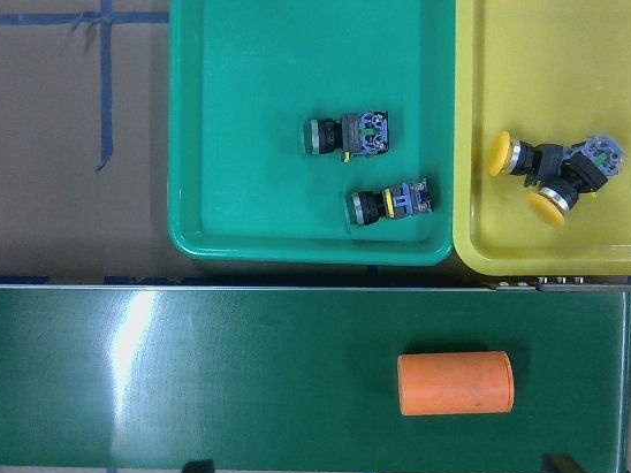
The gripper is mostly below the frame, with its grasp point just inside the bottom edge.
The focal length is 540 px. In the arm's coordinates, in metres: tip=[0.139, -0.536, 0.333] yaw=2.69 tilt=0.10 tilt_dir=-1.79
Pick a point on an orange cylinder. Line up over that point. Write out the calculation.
Orange cylinder: at (439, 382)
Going straight down, the gripper lands at: (359, 343)
Error right in the image ≈ 0.058 m
Error up in the image ≈ -0.028 m
Image right, in the arm's axes = (cos(yaw), sin(yaw)) = (cos(2.69), sin(2.69)) = (-0.900, 0.436)
Image up, in the arm's axes = (-sin(yaw), cos(yaw)) = (-0.436, -0.900)
Move = error right × image right + error up × image up = 0.058 × (-0.900, 0.436) + (-0.028) × (-0.436, -0.900) = (-0.040, 0.050) m
New position = tip + move = (0.139, -0.536) + (-0.040, 0.050) = (0.099, -0.486) m
Length of the move = √((-0.040)² + 0.050²) = 0.064 m
Lined up before the move (within 0.02 m)? 0.064 ≥ 0.02, so no
